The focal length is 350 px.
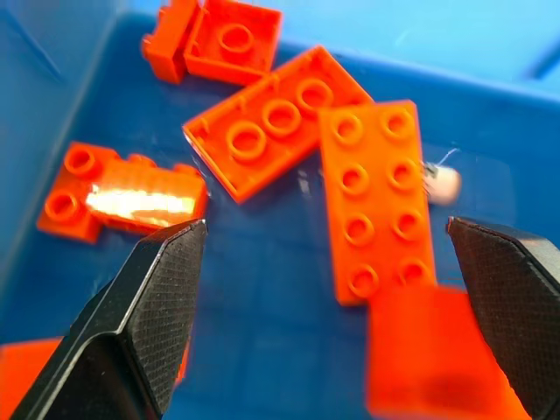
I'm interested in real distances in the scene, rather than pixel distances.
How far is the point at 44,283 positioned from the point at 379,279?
110 mm

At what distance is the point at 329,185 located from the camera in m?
0.111

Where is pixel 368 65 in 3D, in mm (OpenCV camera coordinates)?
(38, -60, 141)

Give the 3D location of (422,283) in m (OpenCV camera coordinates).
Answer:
(0.044, 0.022, 0.103)

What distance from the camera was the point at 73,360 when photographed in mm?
53

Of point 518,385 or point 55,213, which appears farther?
point 55,213

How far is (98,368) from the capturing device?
5.6 cm

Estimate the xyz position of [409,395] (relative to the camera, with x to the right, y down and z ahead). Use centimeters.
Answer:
(3.3, 4.5, 8.3)

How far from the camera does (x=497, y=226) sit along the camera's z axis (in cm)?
8.4

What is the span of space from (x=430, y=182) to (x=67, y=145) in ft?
0.442

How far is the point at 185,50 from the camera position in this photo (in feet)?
0.420

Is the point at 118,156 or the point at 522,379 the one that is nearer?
the point at 522,379

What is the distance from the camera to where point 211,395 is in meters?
0.108

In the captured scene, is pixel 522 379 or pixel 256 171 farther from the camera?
pixel 256 171

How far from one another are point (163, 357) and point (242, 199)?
0.225 feet

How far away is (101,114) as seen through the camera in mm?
133

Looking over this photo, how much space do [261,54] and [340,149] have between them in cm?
5.3

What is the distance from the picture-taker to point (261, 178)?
0.390 ft

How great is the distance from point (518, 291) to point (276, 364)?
0.073m

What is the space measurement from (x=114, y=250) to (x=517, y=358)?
0.387 ft

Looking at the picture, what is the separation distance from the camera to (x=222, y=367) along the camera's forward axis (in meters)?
0.111
